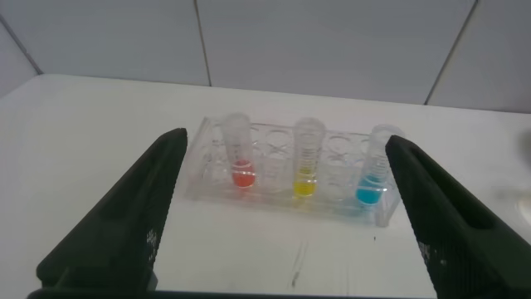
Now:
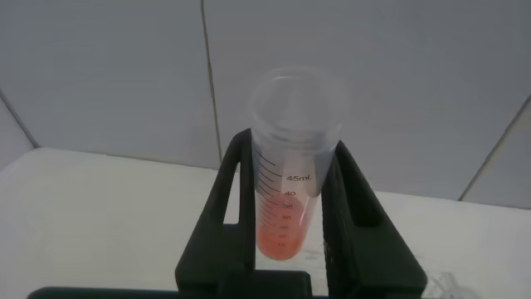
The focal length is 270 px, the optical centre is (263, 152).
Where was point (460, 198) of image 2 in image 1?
[425, 103]
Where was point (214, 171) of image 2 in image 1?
[203, 88]
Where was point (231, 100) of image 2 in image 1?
[213, 11]
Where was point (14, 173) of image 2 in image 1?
[23, 94]
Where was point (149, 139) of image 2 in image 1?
[142, 58]
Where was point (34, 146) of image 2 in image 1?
[38, 73]
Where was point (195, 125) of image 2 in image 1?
[183, 41]
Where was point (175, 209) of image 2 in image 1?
[168, 117]
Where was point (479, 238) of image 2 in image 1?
[435, 133]
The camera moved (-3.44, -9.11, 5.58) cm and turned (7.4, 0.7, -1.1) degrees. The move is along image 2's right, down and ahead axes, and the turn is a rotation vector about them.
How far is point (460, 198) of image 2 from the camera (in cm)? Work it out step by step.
Match in image 1: (425, 103)
Lens distortion: small
Corrected for the turn = (425, 103) rotated by (-7.4, -0.7, 1.1) degrees = (419, 142)
Parallax in y = 142 - 198 = -56 px
Pixels from centre = 142 - 152 = -10 px
Depth = (focal length * move down - pixels from centre * move ahead) / parallax = (270 * (-9.11) - (-10) * 5.58) / (-56) = (-2459.7 - (-55.8)) / (-56) = -2403.9 / (-56) = 42.9 cm
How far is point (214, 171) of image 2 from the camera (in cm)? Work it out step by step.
Match in image 1: (203, 88)
Lens distortion: small
Corrected for the turn = (203, 88) rotated by (-7.4, -0.7, 1.1) degrees = (202, 123)
Parallax in y = 123 - 171 = -48 px
Pixels from centre = 123 - 152 = -29 px
Depth = (focal length * move down - pixels from centre * move ahead) / parallax = (270 * (-9.11) - (-29) * 5.58) / (-48) = (-2459.7 - (-161.82)) / (-48) = -2297.88 / (-48) = 47.9 cm
